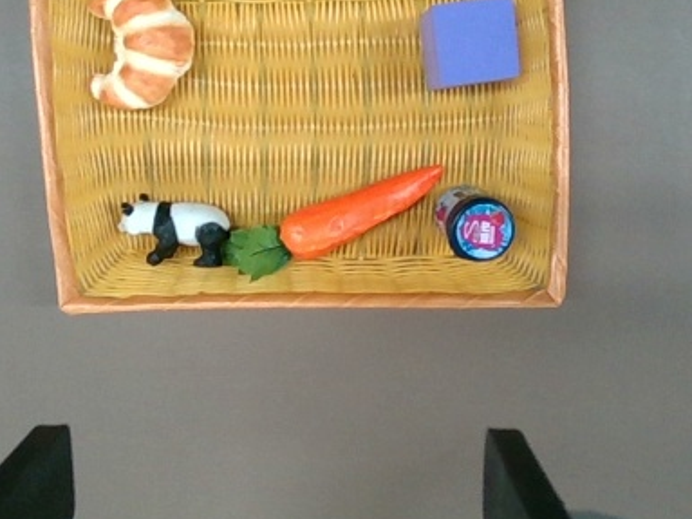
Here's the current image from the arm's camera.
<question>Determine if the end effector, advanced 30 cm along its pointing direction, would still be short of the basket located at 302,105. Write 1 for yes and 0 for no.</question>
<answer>1</answer>
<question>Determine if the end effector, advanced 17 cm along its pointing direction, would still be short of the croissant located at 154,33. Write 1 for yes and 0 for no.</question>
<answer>1</answer>
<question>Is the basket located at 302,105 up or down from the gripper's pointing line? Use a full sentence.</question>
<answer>For pointing at the basket located at 302,105, the required vertical shift in the gripper frame is up.</answer>
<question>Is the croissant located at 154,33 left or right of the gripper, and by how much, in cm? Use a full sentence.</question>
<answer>In the left-right direction, the croissant located at 154,33 is displaced from the claw by 11.8 cm left.</answer>
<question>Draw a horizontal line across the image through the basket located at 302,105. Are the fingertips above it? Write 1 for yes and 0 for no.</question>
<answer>0.</answer>
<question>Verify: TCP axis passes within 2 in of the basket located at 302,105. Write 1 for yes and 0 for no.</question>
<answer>0</answer>
